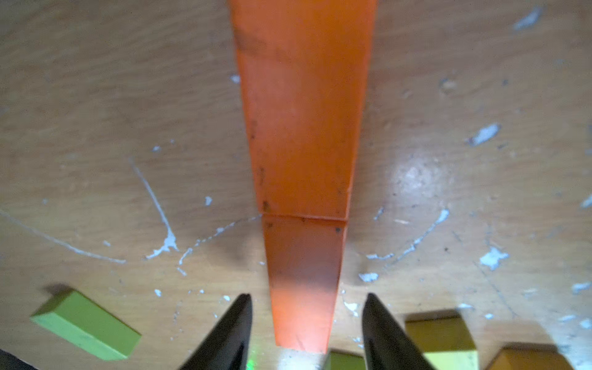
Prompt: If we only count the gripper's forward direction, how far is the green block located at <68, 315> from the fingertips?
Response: 0.022m.

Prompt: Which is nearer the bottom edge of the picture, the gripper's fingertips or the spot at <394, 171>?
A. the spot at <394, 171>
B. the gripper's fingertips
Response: B

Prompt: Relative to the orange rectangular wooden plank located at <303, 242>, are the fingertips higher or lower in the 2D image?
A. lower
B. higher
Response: A

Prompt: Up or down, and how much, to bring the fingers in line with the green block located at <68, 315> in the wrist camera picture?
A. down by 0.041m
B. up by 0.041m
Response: A

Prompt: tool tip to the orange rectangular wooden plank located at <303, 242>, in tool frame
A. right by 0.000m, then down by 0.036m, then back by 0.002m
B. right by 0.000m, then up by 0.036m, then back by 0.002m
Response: B

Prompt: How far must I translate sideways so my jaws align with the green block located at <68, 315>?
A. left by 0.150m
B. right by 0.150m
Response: A

